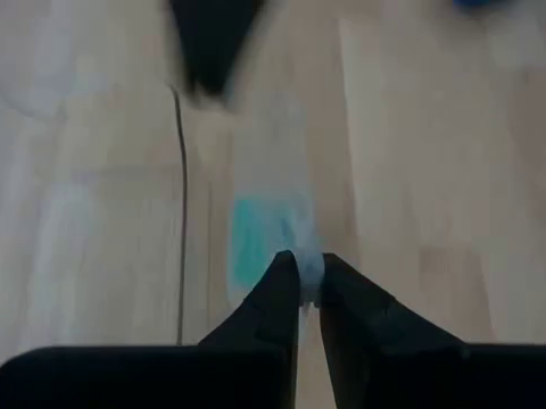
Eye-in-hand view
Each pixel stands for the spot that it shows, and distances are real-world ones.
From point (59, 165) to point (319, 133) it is 230 mm.
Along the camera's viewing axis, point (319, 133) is 310 mm out.
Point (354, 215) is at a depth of 283 mm.
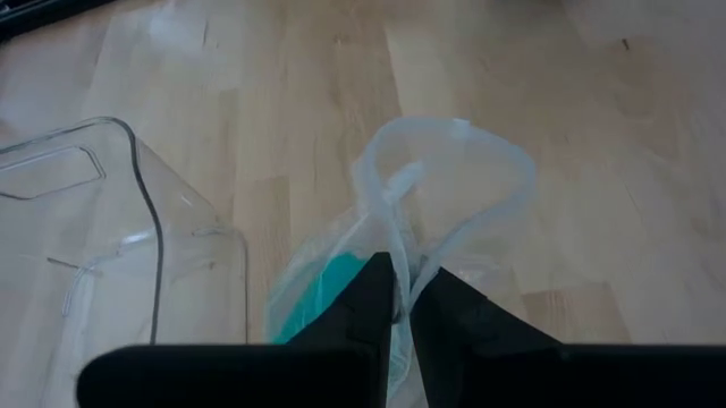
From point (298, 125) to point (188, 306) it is 149 mm.
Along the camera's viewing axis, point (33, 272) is 286 mm out.
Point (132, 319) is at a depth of 246 mm.
